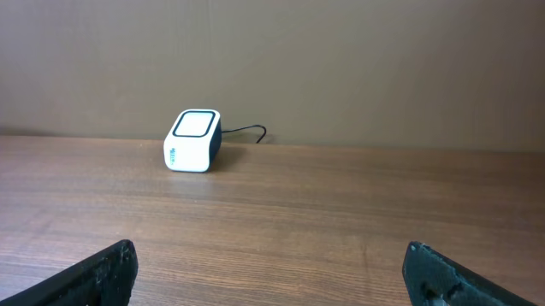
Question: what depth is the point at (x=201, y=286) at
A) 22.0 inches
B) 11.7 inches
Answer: B)

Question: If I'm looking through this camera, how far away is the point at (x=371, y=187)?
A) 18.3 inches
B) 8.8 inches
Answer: A)

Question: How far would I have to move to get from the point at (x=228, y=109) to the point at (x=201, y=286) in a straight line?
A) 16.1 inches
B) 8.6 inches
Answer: A)

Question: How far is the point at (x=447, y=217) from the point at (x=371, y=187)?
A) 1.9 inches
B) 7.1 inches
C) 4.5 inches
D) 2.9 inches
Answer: C)

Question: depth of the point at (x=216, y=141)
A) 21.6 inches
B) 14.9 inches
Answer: A)

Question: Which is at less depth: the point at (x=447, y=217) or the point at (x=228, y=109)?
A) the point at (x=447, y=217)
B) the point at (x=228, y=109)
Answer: A)

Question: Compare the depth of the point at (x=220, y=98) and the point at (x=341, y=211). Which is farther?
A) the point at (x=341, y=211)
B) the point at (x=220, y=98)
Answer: B)

